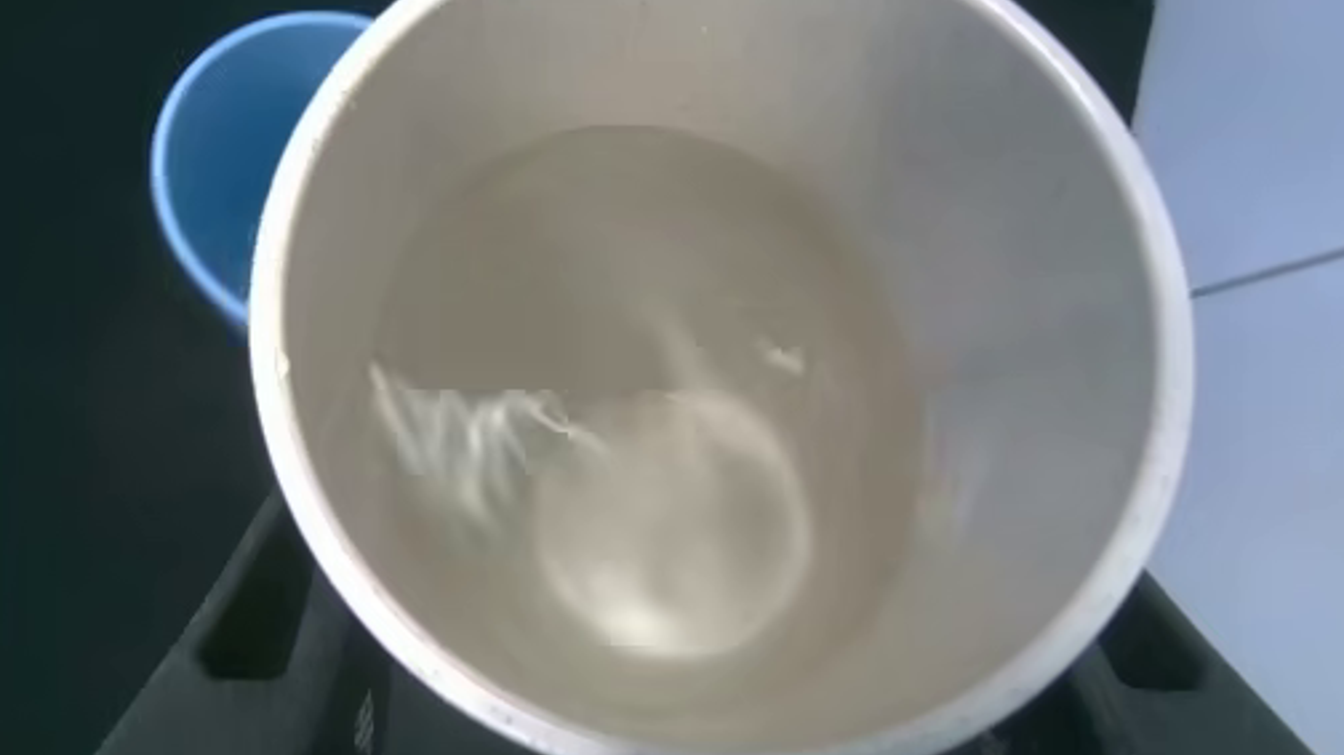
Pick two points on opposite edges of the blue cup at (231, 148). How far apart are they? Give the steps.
True size ≈ 6.2 cm
Opposite edges: (184, 267), (285, 14)
Apparent size = √((285 - 184)² + (267 - 14)²) = 272 px
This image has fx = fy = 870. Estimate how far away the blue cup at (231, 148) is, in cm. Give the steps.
Distance from the camera = focal length · true size / apparent size = 870 · 6.2 / 272 = 19.8 cm
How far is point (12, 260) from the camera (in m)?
0.266
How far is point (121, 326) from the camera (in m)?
0.273
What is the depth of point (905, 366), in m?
0.113
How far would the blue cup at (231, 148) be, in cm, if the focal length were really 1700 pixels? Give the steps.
Distance from the camera = focal length · true size / apparent size = 1700 · 6.2 / 272 = 38.8 cm
